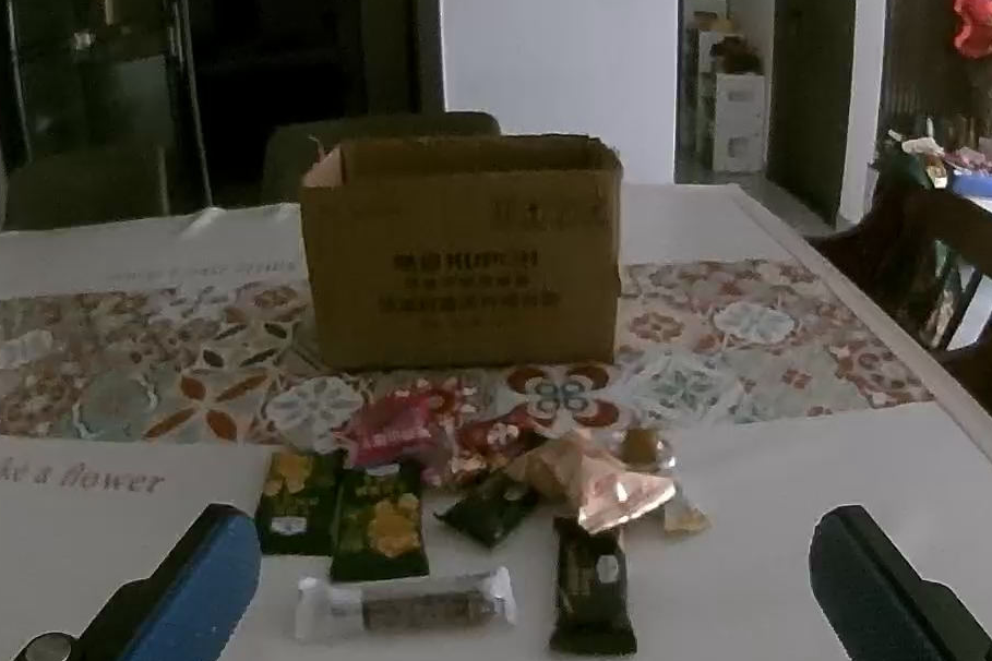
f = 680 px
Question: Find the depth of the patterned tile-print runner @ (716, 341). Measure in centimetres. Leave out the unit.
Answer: 55.3

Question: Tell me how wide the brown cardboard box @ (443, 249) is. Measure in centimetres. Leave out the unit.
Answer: 22.6

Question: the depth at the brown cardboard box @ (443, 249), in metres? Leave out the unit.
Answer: 0.473

